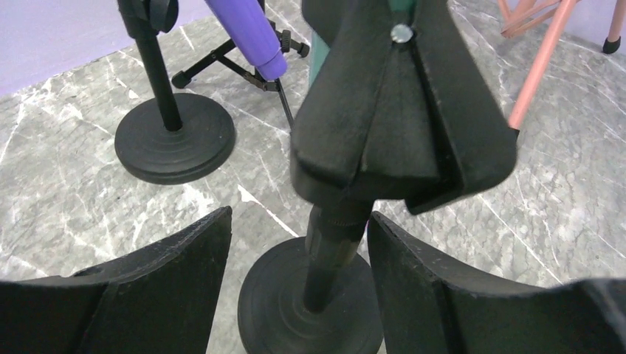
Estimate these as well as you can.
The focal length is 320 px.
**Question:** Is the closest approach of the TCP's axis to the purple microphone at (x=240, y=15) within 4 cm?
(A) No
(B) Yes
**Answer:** A

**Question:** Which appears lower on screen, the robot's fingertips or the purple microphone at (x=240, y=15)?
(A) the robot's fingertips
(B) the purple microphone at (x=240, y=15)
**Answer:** A

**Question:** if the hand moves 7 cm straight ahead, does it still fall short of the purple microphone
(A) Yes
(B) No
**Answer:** A

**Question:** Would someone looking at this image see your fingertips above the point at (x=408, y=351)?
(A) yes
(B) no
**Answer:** A

